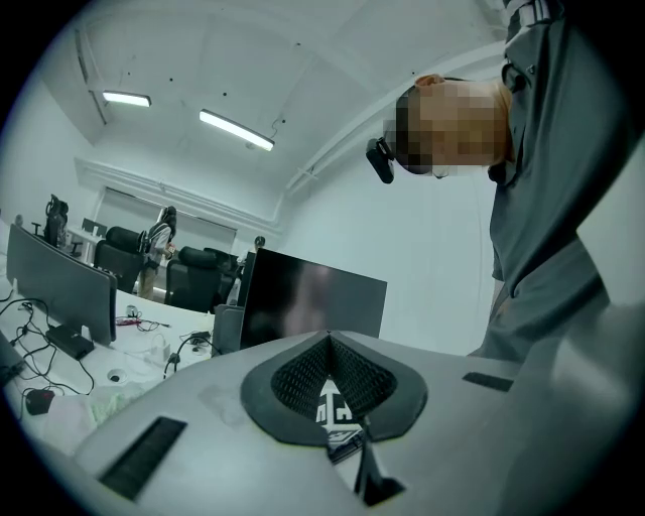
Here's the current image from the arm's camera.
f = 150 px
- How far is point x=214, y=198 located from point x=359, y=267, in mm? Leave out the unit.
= 2635
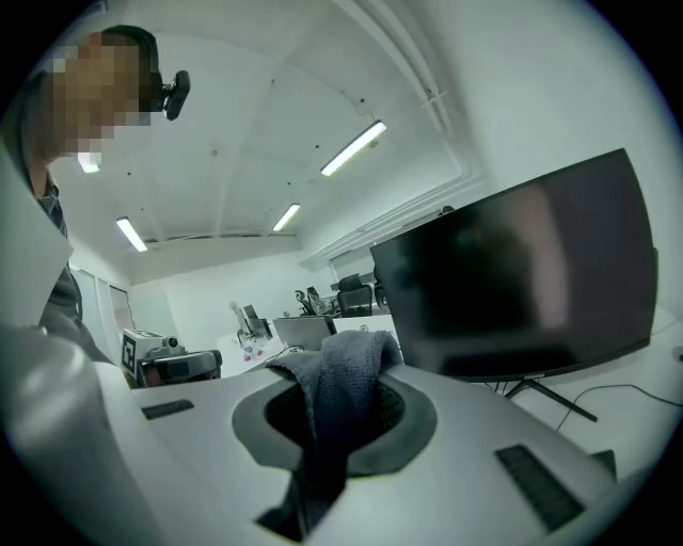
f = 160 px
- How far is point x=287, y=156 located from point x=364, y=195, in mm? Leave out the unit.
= 1605
